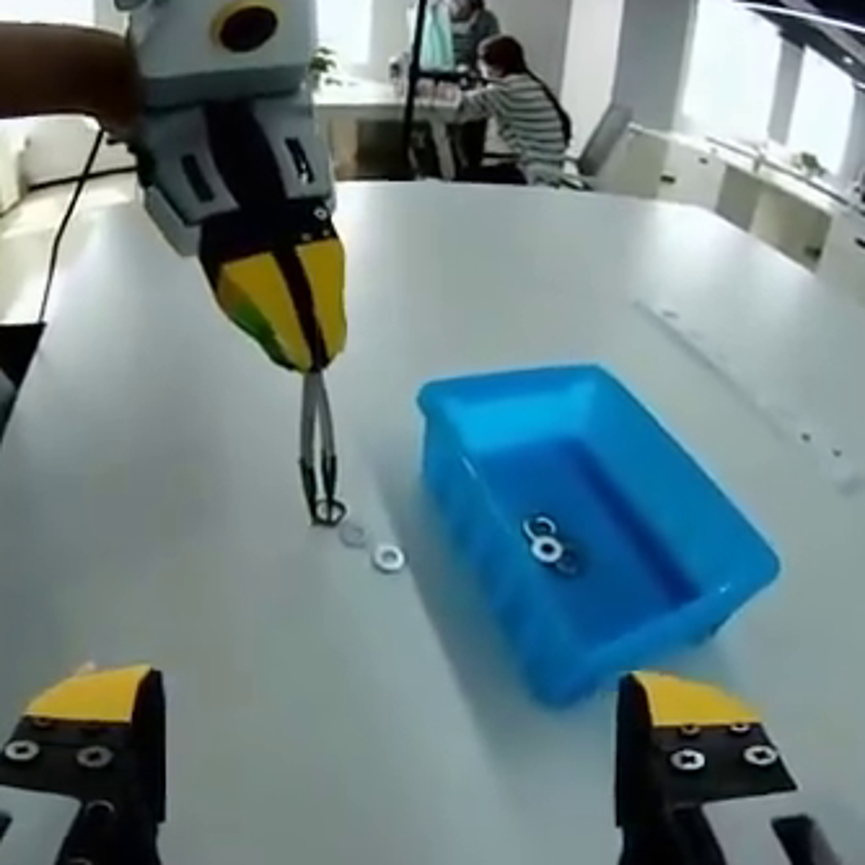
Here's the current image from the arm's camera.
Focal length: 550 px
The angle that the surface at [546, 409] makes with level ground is 82°.
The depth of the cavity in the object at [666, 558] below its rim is 5.1 cm.
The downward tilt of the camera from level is 39°.
